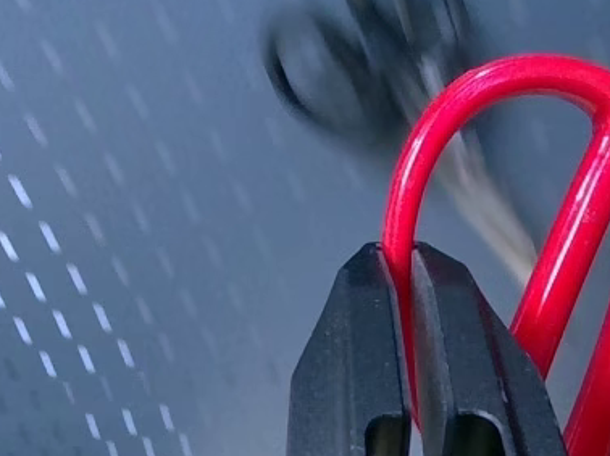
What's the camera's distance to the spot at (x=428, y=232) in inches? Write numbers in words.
twelve inches
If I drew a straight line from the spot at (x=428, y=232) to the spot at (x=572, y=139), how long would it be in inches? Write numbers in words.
three inches
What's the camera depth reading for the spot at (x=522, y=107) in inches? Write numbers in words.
ten inches
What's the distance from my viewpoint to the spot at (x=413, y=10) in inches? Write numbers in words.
nine inches
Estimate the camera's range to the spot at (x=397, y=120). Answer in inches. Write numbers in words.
ten inches
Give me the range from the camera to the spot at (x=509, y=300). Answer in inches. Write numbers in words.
twelve inches
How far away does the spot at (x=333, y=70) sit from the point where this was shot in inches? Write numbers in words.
ten inches
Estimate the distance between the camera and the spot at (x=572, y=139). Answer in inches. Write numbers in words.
ten inches
